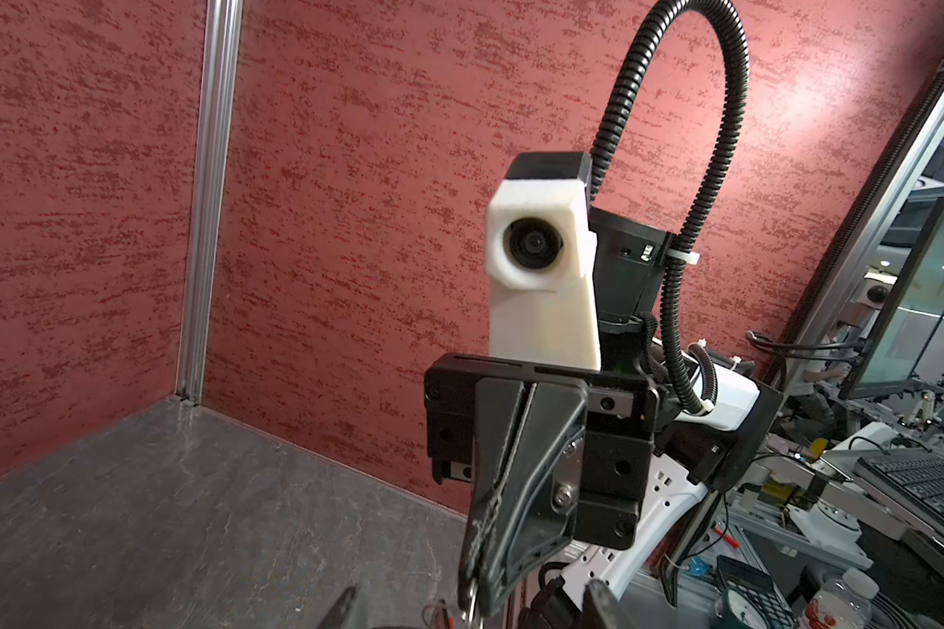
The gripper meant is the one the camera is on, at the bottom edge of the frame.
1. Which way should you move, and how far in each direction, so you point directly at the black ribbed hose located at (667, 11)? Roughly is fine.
70 millimetres to the right, 123 millimetres up
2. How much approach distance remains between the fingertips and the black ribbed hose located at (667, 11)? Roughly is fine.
125 millimetres
